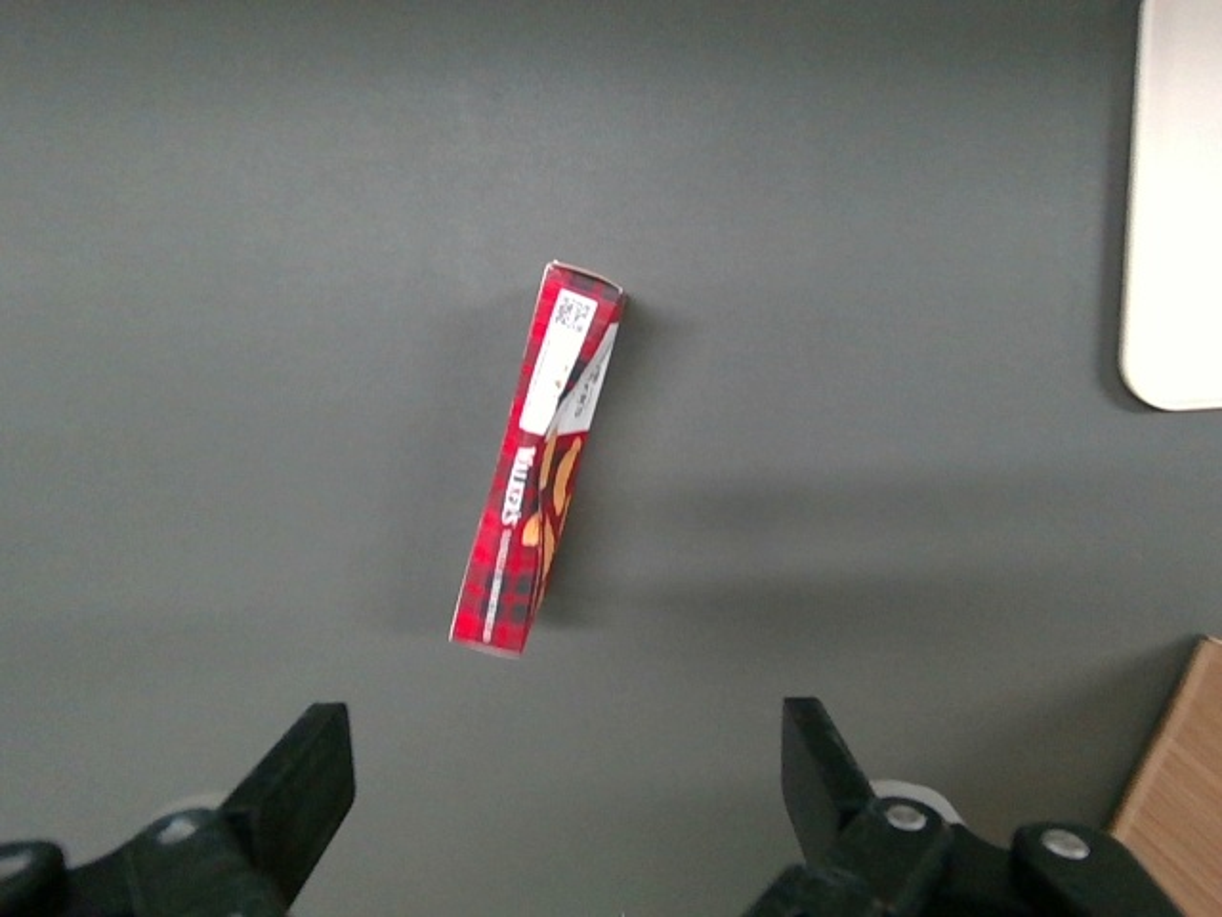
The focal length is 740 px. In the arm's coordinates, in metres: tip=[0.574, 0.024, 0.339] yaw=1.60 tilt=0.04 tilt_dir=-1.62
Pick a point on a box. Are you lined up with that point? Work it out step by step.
Box: at (535, 459)
Spot straight below the gripper: (616, 466)
Gap right in the picture ~ -0.038 m
Gap up in the picture ~ 0.021 m
Picture right, in the arm's axes = (cos(yaw), sin(yaw)) = (cos(1.60), sin(1.60)) = (-0.029, 1.000)
Picture up, in the arm's axes = (-sin(yaw), cos(yaw)) = (-1.000, -0.029)
Move = gap right * picture right + gap up * picture up = -0.038 * (-0.029, 1.000) + 0.021 * (-1.000, -0.029) = (-0.020, -0.039) m
Target = tip + move = (0.574, 0.024) + (-0.020, -0.039) = (0.554, -0.015) m
Distance to move = sqrt((-0.020)**2 + (-0.039)**2) = 0.044 m
Lined up (within 0.02 m)? 0.044 >= 0.02, so no
